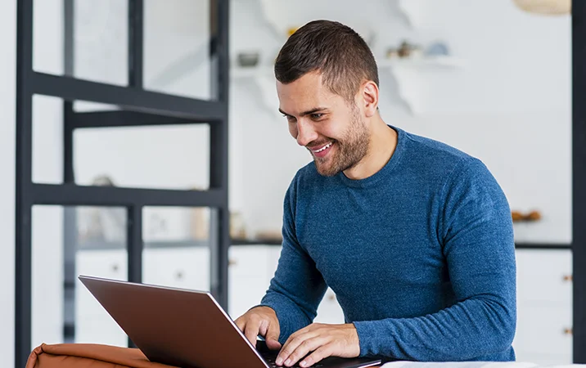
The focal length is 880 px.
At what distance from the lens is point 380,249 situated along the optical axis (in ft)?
5.48

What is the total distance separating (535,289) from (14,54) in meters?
2.96

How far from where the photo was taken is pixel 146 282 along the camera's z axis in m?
2.84

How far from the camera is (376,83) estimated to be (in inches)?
66.7

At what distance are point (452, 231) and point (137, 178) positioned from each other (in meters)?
1.54

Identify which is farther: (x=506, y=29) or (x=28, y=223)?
(x=506, y=29)

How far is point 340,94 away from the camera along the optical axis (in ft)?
5.28

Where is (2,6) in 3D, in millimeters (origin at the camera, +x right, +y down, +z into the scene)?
(-761, -467, 2301)

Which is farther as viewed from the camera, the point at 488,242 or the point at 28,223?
the point at 28,223

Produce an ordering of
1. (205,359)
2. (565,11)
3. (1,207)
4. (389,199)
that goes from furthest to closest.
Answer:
(565,11) > (1,207) > (389,199) > (205,359)

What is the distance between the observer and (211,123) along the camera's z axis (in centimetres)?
313

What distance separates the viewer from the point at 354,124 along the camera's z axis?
164cm

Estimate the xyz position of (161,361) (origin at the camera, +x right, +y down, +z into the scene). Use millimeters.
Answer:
(-211, 286, 1408)

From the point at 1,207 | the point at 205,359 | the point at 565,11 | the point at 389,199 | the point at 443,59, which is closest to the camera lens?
the point at 205,359

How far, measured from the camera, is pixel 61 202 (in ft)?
8.13

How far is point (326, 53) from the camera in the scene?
1.60m

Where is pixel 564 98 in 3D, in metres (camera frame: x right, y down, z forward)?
(1.48, -0.47, 4.79)

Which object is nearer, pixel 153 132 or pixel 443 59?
pixel 153 132

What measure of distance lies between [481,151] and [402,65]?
0.67 meters

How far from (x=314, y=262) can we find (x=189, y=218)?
4.22ft

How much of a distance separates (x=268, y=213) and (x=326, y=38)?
3.93 metres

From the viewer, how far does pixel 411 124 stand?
5148 mm

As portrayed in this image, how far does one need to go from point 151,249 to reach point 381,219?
1.40 meters
